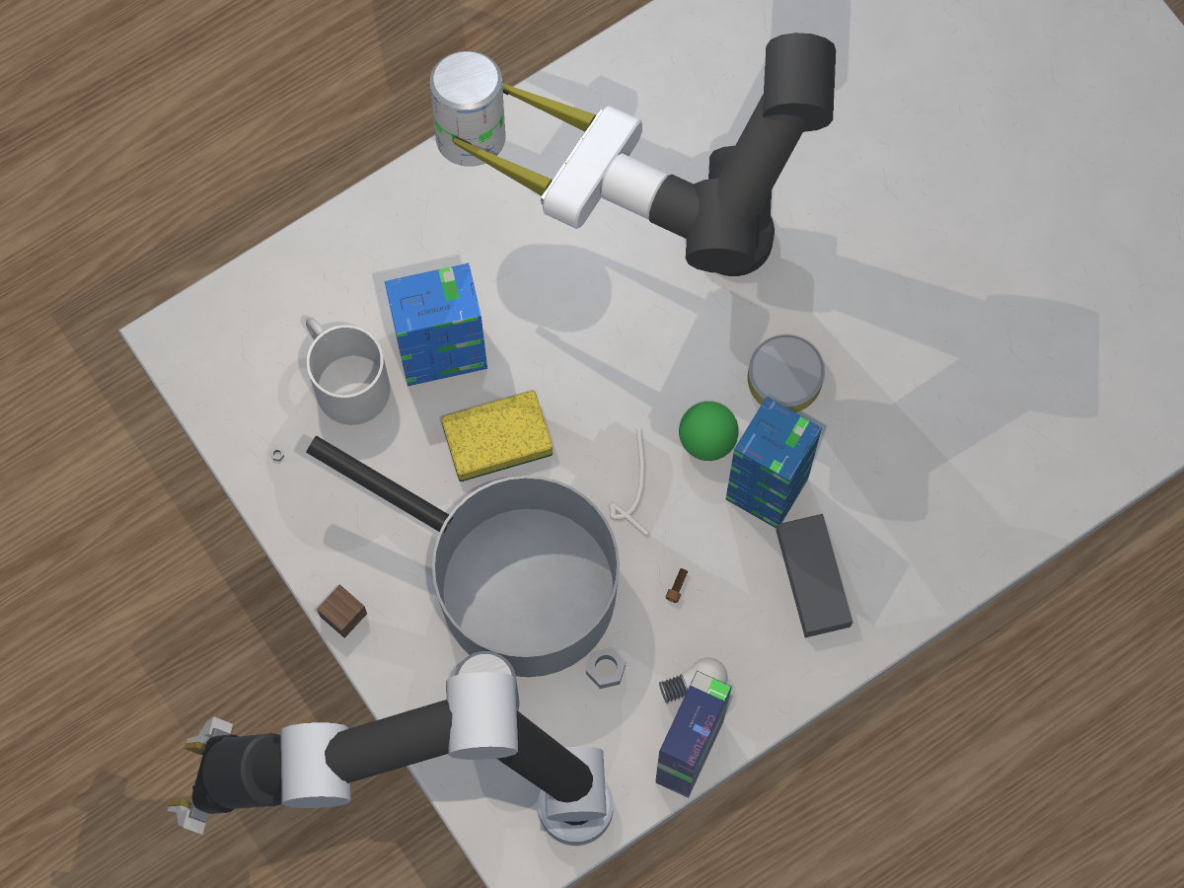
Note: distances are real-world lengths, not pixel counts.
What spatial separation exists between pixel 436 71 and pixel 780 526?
0.636 metres

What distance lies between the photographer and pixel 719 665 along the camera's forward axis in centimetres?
288.3

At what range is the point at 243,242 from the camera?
384.9 cm

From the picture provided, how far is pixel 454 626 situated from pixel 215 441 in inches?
15.11

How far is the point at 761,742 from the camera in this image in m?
2.894

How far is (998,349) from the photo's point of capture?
9.930ft

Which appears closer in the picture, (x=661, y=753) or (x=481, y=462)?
(x=661, y=753)

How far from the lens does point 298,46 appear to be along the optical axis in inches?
155.11

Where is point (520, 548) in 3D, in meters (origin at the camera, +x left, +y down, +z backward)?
(0.080, 0.116, -2.955)

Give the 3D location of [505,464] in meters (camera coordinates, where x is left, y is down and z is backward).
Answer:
(0.096, 0.023, -2.967)

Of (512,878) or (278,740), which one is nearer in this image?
(278,740)

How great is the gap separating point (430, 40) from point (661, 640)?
1339 millimetres

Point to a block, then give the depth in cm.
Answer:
(341, 611), 290.0 cm

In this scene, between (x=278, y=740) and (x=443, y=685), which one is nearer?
(x=278, y=740)

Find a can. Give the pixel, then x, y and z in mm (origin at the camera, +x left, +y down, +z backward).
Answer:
[786, 372], at (-219, -80, -2982)

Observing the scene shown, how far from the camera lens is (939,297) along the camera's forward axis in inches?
119.90

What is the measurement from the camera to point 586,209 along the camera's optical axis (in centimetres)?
270.8

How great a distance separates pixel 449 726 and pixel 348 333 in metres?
0.724

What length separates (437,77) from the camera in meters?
2.723
